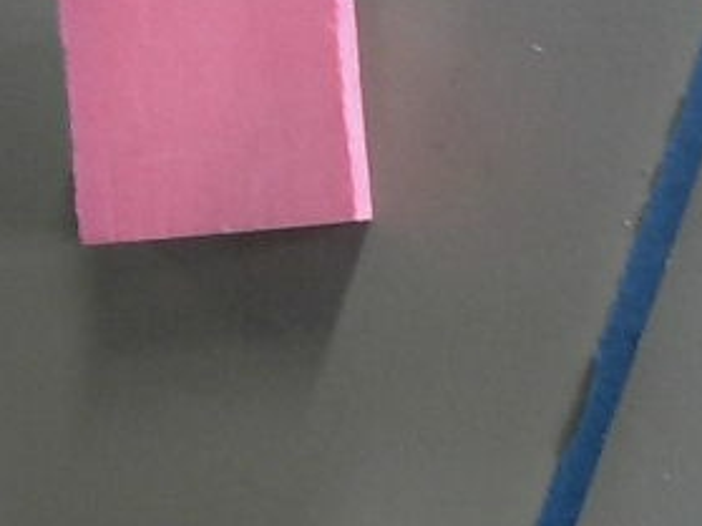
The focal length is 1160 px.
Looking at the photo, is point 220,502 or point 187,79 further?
point 220,502

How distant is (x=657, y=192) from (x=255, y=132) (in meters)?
0.116

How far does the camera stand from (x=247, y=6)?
0.252 m

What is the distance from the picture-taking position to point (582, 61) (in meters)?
0.307

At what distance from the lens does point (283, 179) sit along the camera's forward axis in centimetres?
25.2

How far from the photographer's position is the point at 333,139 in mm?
251

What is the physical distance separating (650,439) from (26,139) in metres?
0.186

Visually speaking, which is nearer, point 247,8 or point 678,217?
point 247,8

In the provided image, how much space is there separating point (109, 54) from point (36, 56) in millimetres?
71

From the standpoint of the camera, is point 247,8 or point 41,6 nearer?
point 247,8

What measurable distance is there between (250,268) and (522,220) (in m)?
0.074

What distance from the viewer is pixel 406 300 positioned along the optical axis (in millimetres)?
312

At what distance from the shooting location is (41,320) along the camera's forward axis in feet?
1.045

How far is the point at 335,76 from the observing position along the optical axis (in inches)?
9.87

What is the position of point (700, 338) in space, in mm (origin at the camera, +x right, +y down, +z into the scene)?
(93, 20, 307)

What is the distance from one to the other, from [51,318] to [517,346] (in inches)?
4.98

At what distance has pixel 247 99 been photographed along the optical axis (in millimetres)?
252

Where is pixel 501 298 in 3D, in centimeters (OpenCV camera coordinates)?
(4.0, 0.9, 31.0)

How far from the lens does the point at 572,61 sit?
1.007ft

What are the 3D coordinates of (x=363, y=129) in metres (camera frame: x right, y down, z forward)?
(0.003, -0.036, 0.310)
